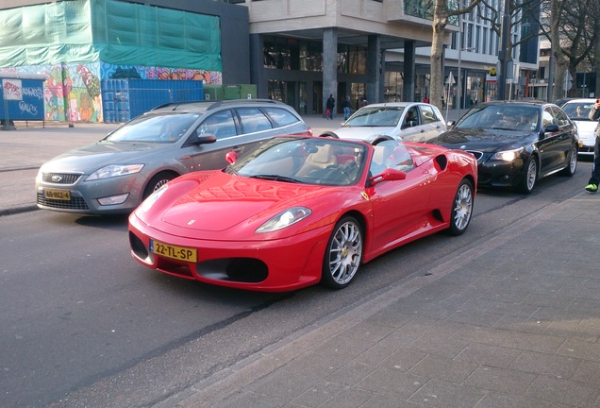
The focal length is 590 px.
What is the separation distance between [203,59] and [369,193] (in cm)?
3410

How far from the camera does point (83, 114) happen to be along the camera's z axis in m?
33.0

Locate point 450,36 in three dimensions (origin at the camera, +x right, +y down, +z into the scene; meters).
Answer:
(12.89, -14.35, 50.84)

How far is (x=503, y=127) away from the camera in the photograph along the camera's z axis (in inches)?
457

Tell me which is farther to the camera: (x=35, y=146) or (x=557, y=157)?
(x=35, y=146)

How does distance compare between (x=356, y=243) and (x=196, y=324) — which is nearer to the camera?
(x=196, y=324)

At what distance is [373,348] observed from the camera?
155 inches

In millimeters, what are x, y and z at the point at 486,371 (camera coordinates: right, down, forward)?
(1123, 1010, 3578)

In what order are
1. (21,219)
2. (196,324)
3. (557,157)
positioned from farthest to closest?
(557,157), (21,219), (196,324)

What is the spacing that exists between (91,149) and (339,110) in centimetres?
4135

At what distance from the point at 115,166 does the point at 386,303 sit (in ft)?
14.8

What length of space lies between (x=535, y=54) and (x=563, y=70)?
152 feet

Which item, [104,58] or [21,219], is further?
[104,58]

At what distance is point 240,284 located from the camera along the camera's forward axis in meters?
4.84

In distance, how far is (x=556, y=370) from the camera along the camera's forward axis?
11.8 feet

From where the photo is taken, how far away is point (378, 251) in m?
5.95

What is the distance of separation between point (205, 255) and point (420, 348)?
186 cm

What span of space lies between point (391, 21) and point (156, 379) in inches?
1659

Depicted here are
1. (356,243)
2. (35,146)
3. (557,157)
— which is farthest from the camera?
(35,146)

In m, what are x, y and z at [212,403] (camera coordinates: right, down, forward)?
(-0.48, 1.11, 3.29)

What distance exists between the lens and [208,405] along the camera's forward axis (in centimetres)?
327

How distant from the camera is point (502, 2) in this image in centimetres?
4338

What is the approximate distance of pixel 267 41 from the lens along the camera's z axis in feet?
141
